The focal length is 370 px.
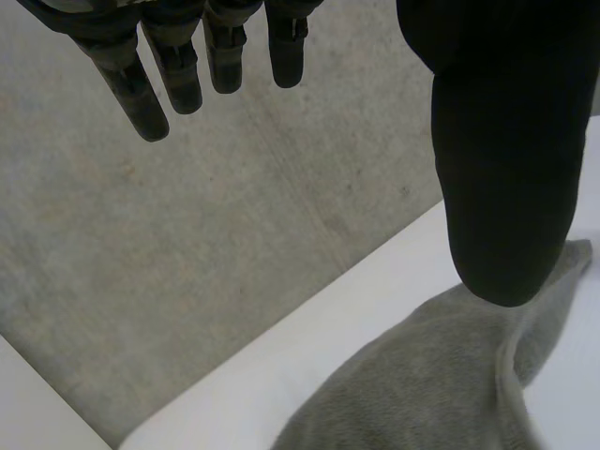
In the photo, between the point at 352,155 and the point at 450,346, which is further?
the point at 352,155

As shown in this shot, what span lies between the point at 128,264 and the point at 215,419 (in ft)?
1.004

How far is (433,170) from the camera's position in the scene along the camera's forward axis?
2.805 ft

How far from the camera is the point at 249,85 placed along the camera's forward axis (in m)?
0.692

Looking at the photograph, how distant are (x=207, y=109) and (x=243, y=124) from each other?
0.229 feet

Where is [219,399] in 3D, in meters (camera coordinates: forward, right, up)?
(0.629, -0.139, -0.295)

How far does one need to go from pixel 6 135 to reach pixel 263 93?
1.410ft

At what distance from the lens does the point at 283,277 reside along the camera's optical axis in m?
0.762

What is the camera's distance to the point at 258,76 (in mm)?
695

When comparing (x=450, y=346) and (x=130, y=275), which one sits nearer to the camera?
(x=450, y=346)

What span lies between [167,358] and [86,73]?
0.525m

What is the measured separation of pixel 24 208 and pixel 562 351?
76.8 cm

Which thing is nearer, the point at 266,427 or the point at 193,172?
the point at 266,427

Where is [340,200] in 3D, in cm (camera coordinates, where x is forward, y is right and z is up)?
(78.4, 8.5, 6.0)

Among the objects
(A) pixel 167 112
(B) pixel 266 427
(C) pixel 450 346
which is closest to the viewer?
(C) pixel 450 346

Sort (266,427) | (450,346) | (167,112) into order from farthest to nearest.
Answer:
(167,112)
(266,427)
(450,346)

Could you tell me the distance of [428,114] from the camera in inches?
32.83

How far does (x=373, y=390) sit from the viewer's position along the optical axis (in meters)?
0.385

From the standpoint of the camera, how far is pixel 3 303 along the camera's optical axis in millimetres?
604

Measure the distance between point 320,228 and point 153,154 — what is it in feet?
1.158

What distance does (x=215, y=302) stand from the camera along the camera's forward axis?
72.1cm

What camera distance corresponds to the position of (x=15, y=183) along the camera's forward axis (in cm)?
58.9

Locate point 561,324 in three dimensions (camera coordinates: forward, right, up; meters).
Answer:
(0.393, 0.281, -0.104)
